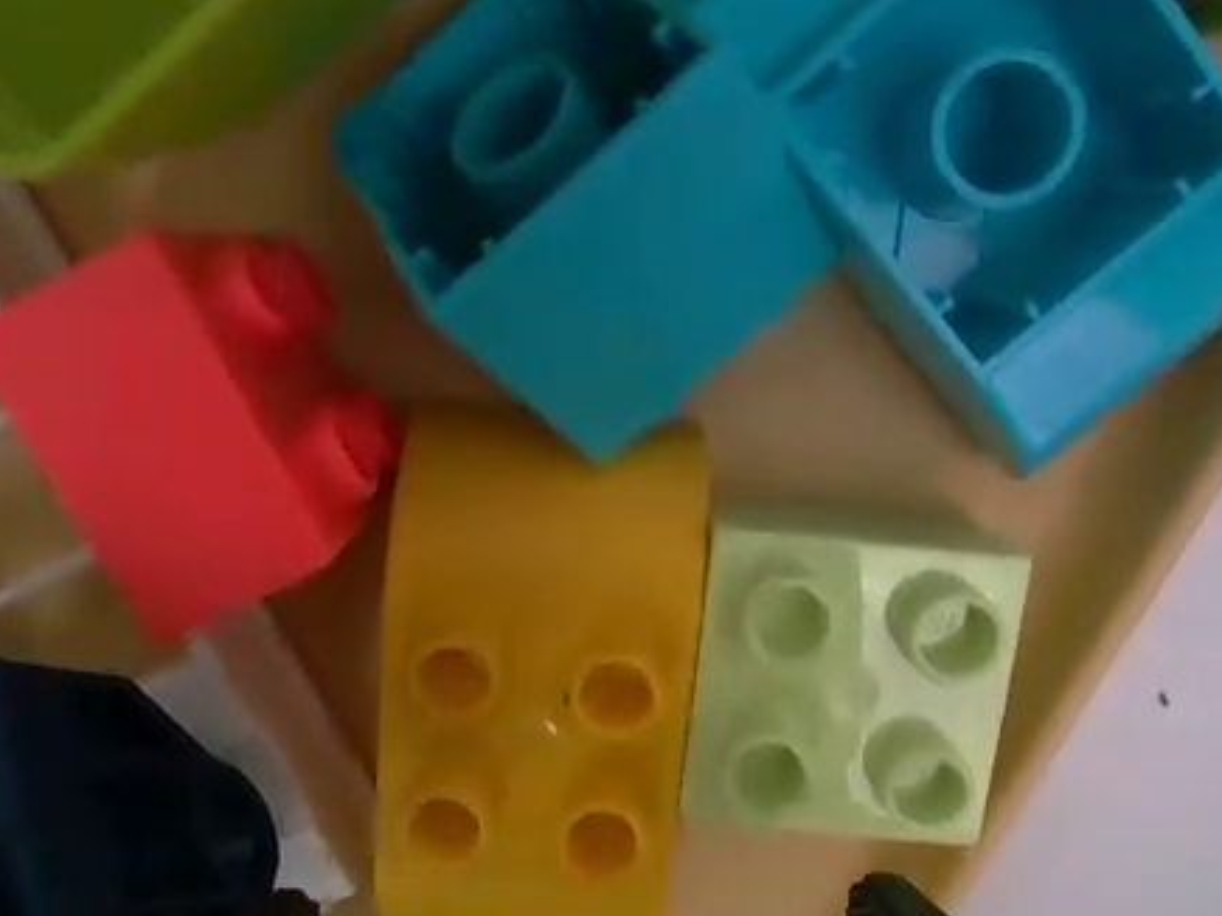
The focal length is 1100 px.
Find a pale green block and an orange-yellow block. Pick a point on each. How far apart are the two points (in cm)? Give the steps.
Pale green block: pixel (861, 681), depth ~ 11.2 cm
Orange-yellow block: pixel (526, 748), depth ~ 11.3 cm
Gap in the image plane ~ 3.5 cm
Depth gap = 11.3 - 11.2 = 0.1 cm
Straight-line distance = sqrt(gap in the image plane**2 + depth gap**2) = sqrt(3.5**2 + 0.1**2) = 3.5 cm
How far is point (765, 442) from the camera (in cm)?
12.5
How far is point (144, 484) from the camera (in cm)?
9.6
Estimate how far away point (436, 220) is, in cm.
10.1
